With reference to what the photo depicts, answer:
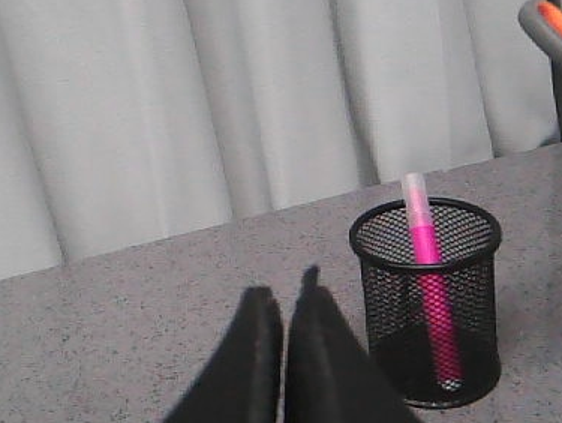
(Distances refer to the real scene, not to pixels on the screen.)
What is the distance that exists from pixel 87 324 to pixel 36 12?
264 mm

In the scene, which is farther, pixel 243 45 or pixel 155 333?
pixel 243 45

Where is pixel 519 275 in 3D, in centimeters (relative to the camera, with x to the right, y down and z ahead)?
(17.9, 4.7, 56.5)

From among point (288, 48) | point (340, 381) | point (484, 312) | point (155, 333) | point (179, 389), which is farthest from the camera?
point (288, 48)

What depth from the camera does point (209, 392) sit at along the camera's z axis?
0.273 feet

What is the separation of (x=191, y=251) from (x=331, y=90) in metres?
0.200

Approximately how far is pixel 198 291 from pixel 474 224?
0.241 meters

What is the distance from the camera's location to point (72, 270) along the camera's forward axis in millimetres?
658

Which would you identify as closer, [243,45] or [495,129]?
[243,45]

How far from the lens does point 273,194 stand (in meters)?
0.724

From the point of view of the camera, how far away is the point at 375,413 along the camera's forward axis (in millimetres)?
81

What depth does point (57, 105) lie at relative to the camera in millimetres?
653

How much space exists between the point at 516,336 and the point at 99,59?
40.3 cm

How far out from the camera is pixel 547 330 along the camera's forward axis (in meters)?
0.500

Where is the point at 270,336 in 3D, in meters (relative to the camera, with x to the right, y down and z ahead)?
(-0.001, 0.016, 0.096)

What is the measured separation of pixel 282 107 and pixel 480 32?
0.237 meters

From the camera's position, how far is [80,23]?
0.625 m

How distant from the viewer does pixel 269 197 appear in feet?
2.388

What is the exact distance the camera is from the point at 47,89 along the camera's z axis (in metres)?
0.644

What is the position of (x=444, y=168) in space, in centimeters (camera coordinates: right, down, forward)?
(16.8, -4.4, 75.7)

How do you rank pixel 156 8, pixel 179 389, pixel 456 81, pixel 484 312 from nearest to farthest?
pixel 484 312
pixel 179 389
pixel 156 8
pixel 456 81

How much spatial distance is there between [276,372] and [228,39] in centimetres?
60.1

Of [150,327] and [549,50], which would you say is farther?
[150,327]
